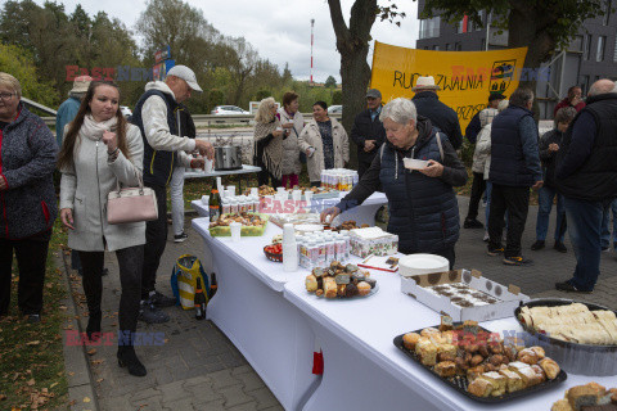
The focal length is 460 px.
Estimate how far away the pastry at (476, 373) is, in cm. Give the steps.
Endpoints: (466, 376), (485, 366)
Actual size ≈ 6.9 cm
Size in pixels = √((485 - 466)² + (376 - 366)²) = 21 px
Distance from the camera = focal length · actual size / size in pixels = 460 · 6.9 / 21 = 151.1 cm
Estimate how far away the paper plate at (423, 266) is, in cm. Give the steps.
Endpoints: (398, 267), (448, 260)
Actual size ≈ 25.3 cm
Size in pixels = √((448 - 398)² + (267 - 260)²) = 50 px
Distance from the camera = focal length · actual size / size in pixels = 460 · 25.3 / 50 = 232.8 cm
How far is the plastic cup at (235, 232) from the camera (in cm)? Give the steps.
Endpoints: (235, 221), (235, 241)
Actual size ≈ 14.0 cm
Size in pixels = 241 - 221 = 20 px
Distance from the camera = focal length · actual size / size in pixels = 460 · 14.0 / 20 = 322.0 cm
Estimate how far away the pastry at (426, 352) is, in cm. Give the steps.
Endpoints: (425, 338), (425, 365)
Actual size ≈ 8.9 cm
Size in pixels = 365 - 338 = 27 px
Distance from the camera = focal length · actual size / size in pixels = 460 · 8.9 / 27 = 151.6 cm
